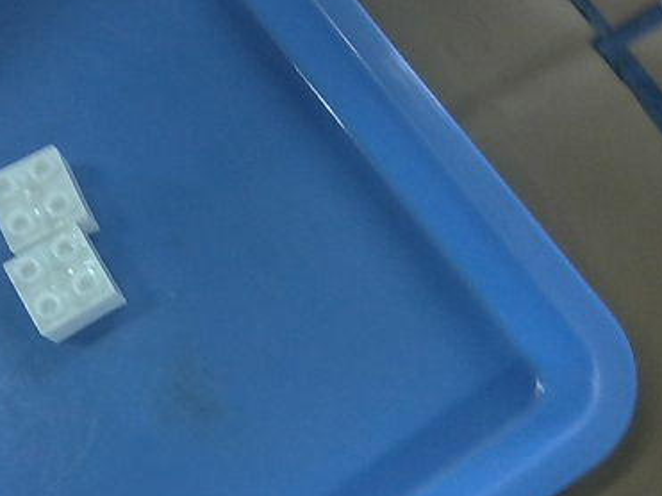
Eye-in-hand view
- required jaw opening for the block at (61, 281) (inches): 1.3
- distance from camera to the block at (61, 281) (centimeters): 31.0
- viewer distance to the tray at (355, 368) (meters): 0.314
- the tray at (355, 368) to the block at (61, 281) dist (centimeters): 11.5
